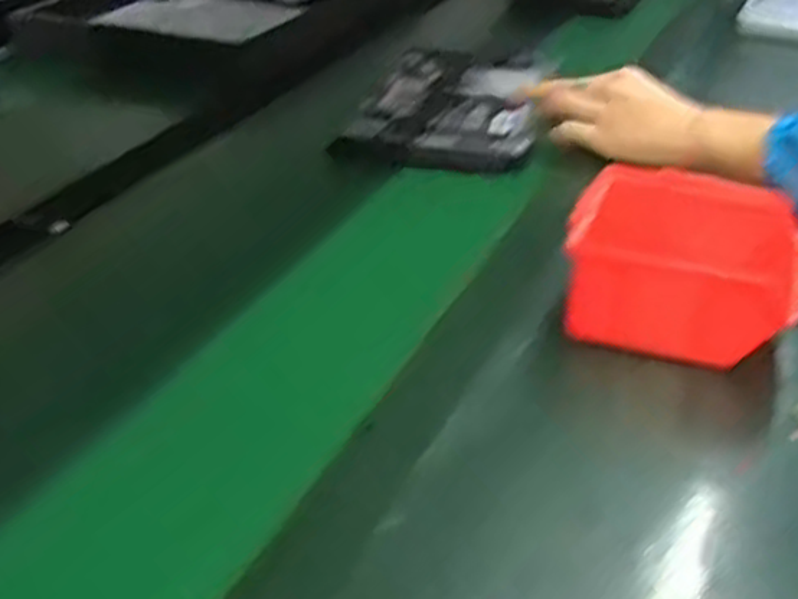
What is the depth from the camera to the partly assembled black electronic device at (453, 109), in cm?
92.2
